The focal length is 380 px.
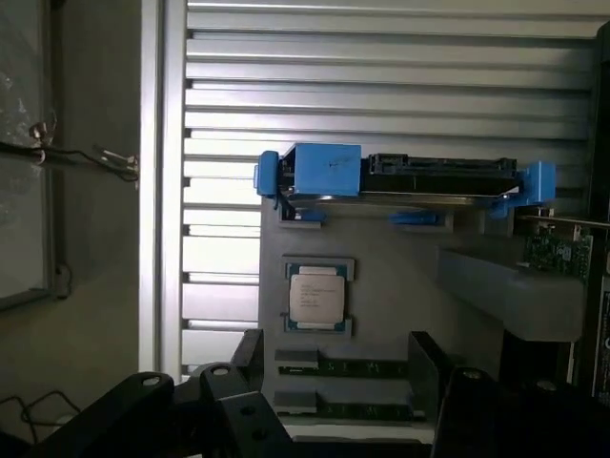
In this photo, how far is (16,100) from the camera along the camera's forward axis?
0.966m

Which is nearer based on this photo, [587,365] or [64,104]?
[587,365]

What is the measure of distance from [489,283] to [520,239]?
0.098 metres

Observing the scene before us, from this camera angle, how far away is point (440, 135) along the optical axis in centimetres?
30.4

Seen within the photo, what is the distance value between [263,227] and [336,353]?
0.119 meters

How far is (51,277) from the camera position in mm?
1068

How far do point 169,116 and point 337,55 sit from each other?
14.7 centimetres

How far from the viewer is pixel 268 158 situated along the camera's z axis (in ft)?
0.467

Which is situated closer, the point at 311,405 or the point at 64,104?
the point at 311,405

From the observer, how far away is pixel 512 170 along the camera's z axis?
0.153m

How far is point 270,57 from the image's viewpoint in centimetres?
30.5

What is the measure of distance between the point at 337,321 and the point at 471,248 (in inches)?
4.79

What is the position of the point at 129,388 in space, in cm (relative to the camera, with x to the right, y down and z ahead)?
(-4.2, 3.7, 8.9)

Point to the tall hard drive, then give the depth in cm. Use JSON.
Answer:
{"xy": [411, 176], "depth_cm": 15.3}

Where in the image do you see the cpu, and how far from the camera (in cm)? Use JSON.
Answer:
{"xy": [318, 295], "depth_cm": 29.1}

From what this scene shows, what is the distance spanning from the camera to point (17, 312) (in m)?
1.160

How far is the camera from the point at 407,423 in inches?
11.46

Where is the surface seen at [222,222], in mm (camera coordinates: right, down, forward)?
(-68, -9, 312)

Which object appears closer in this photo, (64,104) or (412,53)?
(412,53)
